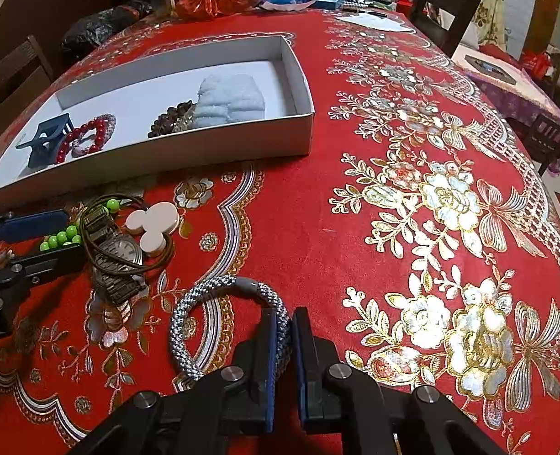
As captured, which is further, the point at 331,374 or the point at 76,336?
the point at 76,336

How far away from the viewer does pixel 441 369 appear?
4.26 inches

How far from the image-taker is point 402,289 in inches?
5.30

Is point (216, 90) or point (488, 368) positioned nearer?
point (488, 368)

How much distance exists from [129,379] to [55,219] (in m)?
0.125

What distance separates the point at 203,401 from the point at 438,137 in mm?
256

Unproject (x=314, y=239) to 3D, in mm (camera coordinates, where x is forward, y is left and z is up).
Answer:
(155, -19, -6)

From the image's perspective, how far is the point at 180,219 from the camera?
0.167 m

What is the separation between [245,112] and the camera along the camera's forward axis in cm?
17.4

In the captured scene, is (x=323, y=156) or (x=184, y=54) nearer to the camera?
(x=323, y=156)

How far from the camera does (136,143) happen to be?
0.534 feet

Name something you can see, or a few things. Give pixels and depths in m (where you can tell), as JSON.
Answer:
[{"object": "white box", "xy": [303, 128], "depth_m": 0.175}, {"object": "grey braided bracelet", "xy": [203, 315]}, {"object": "metal watch", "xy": [120, 251], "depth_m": 0.143}, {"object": "white clip", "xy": [152, 224], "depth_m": 0.157}]

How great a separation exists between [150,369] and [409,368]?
12.4cm

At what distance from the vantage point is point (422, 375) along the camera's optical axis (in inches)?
4.24

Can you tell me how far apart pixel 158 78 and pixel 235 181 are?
24.1 centimetres

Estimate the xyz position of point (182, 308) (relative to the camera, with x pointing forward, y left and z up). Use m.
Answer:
(0.128, 0.047, -0.039)

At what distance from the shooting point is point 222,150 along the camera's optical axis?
0.184m

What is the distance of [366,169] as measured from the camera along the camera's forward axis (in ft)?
0.616
